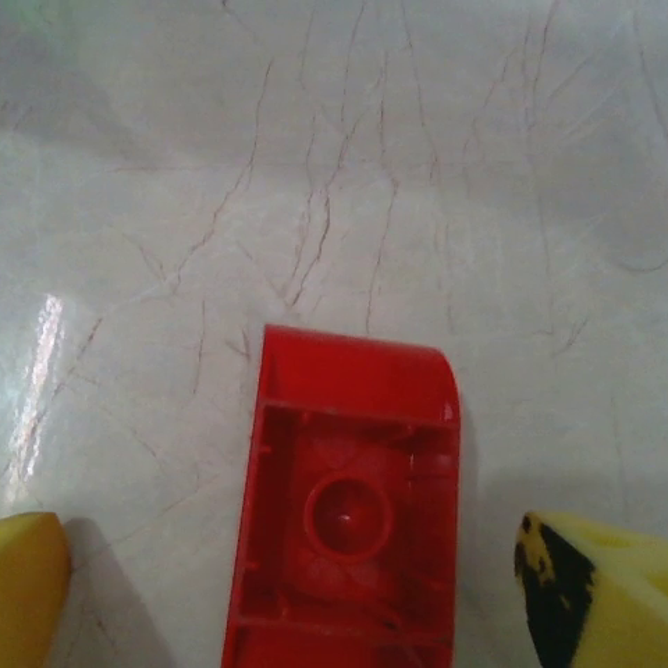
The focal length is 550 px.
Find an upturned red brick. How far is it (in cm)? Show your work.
Pixel: (347, 473)
Opposite edges: (244, 497), (457, 524)
Apparent size = √((457 − 244)² + (524 − 497)²) = 215 px
Actual size ≈ 3.2 cm
Distance = focal length × actual size ÷ apparent size = 550 × 3.2 ÷ 215 = 8.2 cm
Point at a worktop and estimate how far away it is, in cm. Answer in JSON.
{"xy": [400, 167], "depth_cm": 11.8}
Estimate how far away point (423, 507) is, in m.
0.09
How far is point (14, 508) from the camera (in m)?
0.09
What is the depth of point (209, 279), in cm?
10.7
